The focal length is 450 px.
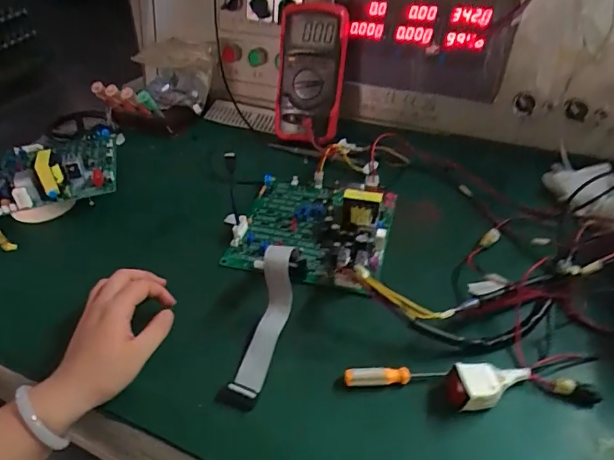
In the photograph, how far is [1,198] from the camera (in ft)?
1.737

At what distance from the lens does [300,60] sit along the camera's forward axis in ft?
2.297

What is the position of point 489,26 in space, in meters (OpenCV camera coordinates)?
(0.246, -0.276, 0.634)

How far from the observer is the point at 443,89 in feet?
2.313

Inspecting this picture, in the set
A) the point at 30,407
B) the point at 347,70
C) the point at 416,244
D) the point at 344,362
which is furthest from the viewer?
the point at 347,70

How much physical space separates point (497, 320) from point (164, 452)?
1.128ft

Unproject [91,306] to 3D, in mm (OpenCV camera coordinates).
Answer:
(-205, 72, 417)

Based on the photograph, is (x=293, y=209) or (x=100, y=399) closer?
(x=100, y=399)

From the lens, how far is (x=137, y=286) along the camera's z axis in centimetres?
43.0

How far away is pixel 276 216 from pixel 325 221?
0.068m

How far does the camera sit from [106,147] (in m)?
0.651

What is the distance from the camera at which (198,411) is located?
15.33 inches

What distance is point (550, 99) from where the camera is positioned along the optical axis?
62.7 cm

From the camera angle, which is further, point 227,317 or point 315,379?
point 227,317

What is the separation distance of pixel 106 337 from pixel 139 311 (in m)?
0.044

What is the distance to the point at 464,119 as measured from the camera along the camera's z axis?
0.711m

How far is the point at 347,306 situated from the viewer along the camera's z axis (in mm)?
472

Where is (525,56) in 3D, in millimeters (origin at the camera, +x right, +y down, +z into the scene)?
(294, -235, 638)

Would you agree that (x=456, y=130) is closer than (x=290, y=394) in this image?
No

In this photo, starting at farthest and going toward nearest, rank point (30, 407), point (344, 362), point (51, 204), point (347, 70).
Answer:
point (347, 70)
point (51, 204)
point (344, 362)
point (30, 407)

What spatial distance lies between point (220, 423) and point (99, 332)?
13.3cm

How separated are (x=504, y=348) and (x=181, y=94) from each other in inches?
24.35

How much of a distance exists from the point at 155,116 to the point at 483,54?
0.502 m
